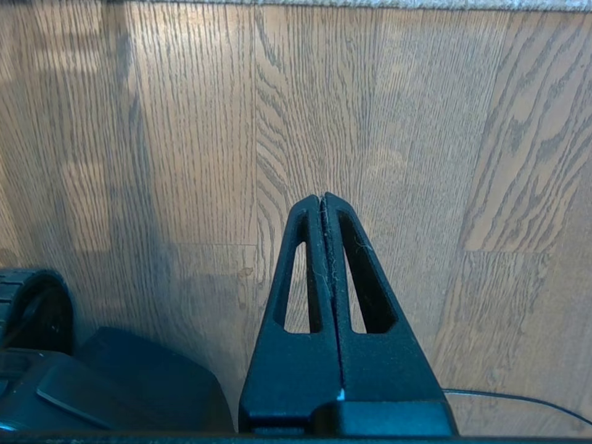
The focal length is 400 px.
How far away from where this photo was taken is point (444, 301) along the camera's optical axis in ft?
1.71

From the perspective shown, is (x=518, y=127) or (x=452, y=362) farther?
(x=452, y=362)

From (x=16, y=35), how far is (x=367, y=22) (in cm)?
35.5

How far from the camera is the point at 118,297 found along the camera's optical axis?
0.53 metres

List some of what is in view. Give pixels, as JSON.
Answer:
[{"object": "thin cable", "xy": [541, 402]}]

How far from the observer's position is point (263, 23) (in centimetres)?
39.3

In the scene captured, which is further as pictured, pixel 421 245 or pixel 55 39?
pixel 421 245

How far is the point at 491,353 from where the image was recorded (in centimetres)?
55.7

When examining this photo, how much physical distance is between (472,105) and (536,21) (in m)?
0.09

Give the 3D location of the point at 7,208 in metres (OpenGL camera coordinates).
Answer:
(-0.356, 0.016, -0.481)

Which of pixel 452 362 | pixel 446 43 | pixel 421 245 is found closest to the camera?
pixel 446 43

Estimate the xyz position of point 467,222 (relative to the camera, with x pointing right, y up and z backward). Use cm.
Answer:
(20.3, -0.1, -47.7)

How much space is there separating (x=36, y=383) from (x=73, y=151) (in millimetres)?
254

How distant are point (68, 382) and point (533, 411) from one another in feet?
2.08

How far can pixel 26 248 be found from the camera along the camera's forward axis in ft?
1.65

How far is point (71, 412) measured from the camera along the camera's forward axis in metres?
0.32

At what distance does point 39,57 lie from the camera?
1.337 feet

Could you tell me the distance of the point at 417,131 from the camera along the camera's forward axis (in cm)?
43.4
